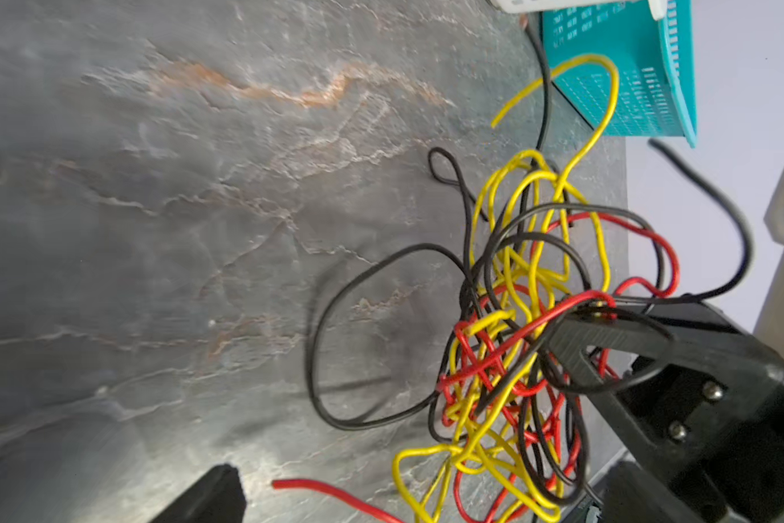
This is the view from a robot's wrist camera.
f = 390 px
For the shortest reach from an image edge to the teal basket seen at (616, 29), should the arm enter from the right or left edge? Right.
If air were blown at the teal basket seen at (616, 29) from the photo's middle outward, which way would the teal basket seen at (616, 29) be pushed, left or right? Right.
